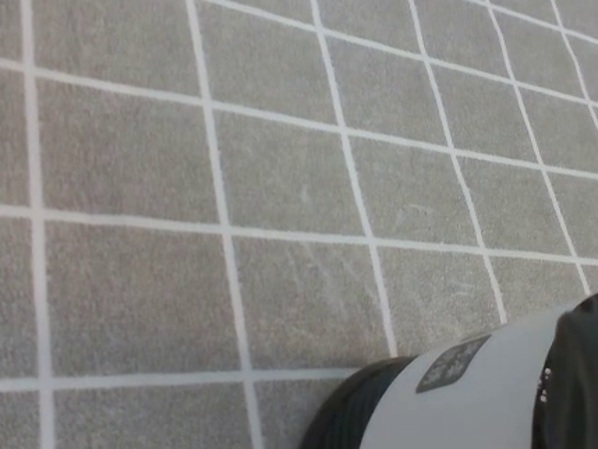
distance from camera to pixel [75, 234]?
20.0 cm
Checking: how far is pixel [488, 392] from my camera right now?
15.1 cm
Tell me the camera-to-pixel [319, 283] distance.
23.3 cm
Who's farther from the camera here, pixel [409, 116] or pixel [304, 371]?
pixel [409, 116]
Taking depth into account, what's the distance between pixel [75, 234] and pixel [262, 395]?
5.9 cm
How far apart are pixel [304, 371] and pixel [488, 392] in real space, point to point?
7.4 cm
